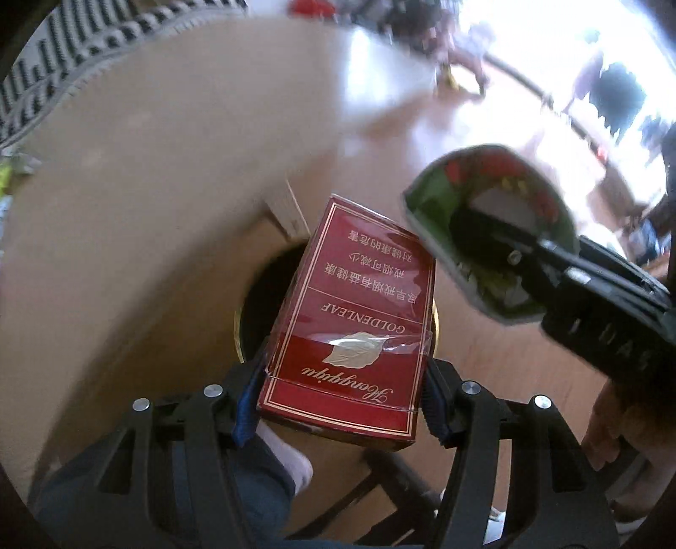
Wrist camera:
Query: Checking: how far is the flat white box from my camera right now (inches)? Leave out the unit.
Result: Not in the image.
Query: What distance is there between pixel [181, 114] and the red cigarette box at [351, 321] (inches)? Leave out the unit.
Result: 7.2
